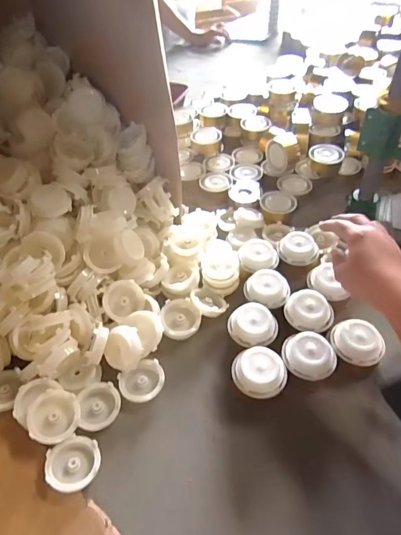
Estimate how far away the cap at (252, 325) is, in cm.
51.3
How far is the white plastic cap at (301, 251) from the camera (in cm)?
61.8
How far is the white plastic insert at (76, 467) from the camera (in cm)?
42.9
